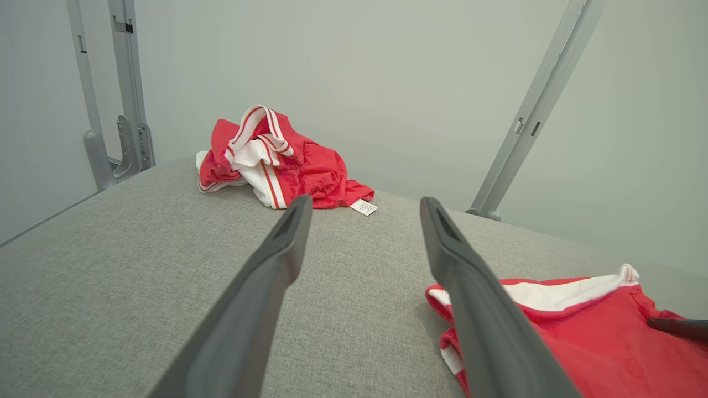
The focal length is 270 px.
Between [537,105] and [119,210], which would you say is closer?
[119,210]

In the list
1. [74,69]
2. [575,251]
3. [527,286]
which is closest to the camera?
[527,286]

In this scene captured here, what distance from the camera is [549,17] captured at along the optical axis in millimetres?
537

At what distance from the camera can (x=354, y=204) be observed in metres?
0.380

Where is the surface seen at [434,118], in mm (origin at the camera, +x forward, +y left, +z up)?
(659, -189, 172)

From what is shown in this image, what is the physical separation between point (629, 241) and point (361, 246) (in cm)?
87.3

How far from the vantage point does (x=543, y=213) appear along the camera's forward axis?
73.7 centimetres

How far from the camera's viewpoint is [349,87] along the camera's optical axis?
65.4 cm

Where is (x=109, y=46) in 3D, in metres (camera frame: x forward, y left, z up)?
(0.631, 0.613, 0.350)

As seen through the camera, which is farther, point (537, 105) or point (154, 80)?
point (154, 80)

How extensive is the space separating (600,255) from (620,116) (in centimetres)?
38.9

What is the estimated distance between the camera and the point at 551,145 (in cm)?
65.8

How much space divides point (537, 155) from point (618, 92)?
20.7 cm

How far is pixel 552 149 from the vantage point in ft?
2.170

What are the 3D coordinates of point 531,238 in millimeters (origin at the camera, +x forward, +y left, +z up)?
(426, -278, -80)

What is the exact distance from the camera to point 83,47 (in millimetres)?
556

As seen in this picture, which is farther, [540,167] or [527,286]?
[540,167]

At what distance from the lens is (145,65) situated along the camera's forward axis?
697mm

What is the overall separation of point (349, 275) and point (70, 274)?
0.777 ft

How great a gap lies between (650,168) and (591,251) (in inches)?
16.66

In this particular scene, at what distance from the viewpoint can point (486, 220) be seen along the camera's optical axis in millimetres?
452

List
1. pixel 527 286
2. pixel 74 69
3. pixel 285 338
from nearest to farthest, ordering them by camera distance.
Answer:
pixel 285 338 → pixel 527 286 → pixel 74 69

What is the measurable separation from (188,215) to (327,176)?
0.555ft
